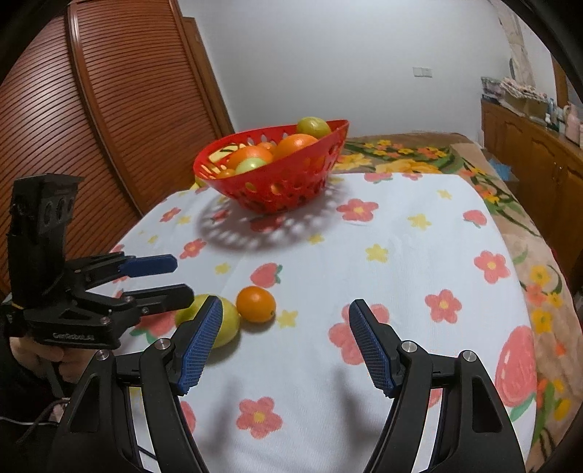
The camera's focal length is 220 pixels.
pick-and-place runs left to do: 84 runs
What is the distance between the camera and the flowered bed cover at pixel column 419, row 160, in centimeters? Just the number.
89.7

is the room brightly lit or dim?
brightly lit

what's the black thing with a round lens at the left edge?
a camera

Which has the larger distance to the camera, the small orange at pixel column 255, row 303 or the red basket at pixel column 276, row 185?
red basket

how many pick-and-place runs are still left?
there are 84 runs left to do.

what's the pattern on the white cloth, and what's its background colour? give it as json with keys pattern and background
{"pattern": "floral", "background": "white"}

